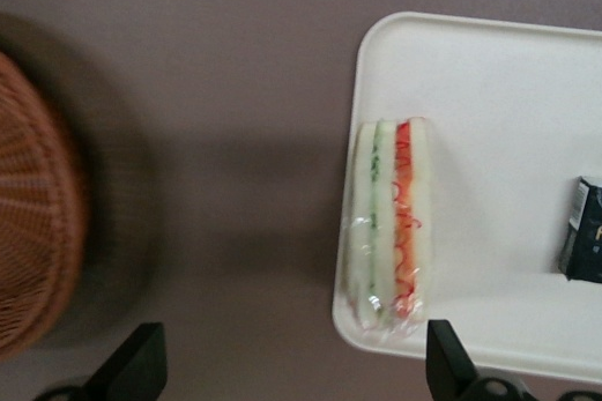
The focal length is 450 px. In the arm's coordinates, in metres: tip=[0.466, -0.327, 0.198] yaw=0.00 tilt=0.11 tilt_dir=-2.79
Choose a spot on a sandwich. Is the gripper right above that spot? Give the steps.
Sandwich: at (386, 227)
Going straight down, the gripper lands at: (358, 208)
Gap right in the picture ≈ 0.019 m
Gap up in the picture ≈ -0.010 m
Picture right, in the arm's axes = (cos(yaw), sin(yaw)) = (cos(0.00), sin(0.00)) = (1.000, 0.000)
Picture up, in the arm's axes = (-sin(yaw), cos(yaw)) = (0.000, 1.000)
Move = gap right × picture right + gap up × picture up = 0.019 × (1.000, 0.000) + (-0.010) × (0.000, 1.000) = (0.019, -0.010) m
Goal = tip + move = (0.466, -0.327) + (0.019, -0.010) = (0.485, -0.337) m
Length of the move = √(0.019² + (-0.010)²) = 0.021 m
Lined up (within 0.02 m)? 0.021 ≥ 0.02, so no
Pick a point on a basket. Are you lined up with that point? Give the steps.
Basket: at (22, 230)
Going straight down, the gripper lands at: (358, 208)
Gap right in the picture ≈ -0.281 m
Gap up in the picture ≈ -0.030 m
Picture right, in the arm's axes = (cos(yaw), sin(yaw)) = (cos(0.00), sin(0.00)) = (1.000, 0.000)
Picture up, in the arm's axes = (-sin(yaw), cos(yaw)) = (0.000, 1.000)
Move = gap right × picture right + gap up × picture up = -0.281 × (1.000, 0.000) + (-0.030) × (0.000, 1.000) = (-0.281, -0.030) m
Goal = tip + move = (0.466, -0.327) + (-0.281, -0.030) = (0.185, -0.357) m
Length of the move = √((-0.281)² + (-0.030)²) = 0.283 m
Lined up (within 0.02 m)? 0.283 ≥ 0.02, so no
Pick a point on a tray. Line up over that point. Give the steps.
Tray: at (525, 80)
Going straight down, the gripper lands at: (358, 208)
Gap right in the picture ≈ 0.116 m
Gap up in the picture ≈ 0.087 m
Picture right, in the arm's axes = (cos(yaw), sin(yaw)) = (cos(0.00), sin(0.00)) = (1.000, 0.000)
Picture up, in the arm's axes = (-sin(yaw), cos(yaw)) = (0.000, 1.000)
Move = gap right × picture right + gap up × picture up = 0.116 × (1.000, 0.000) + 0.087 × (0.000, 1.000) = (0.116, 0.087) m
Goal = tip + move = (0.466, -0.327) + (0.116, 0.087) = (0.582, -0.240) m
Length of the move = √(0.116² + 0.087²) = 0.145 m
Lined up before the move (within 0.02 m)? 0.145 ≥ 0.02, so no
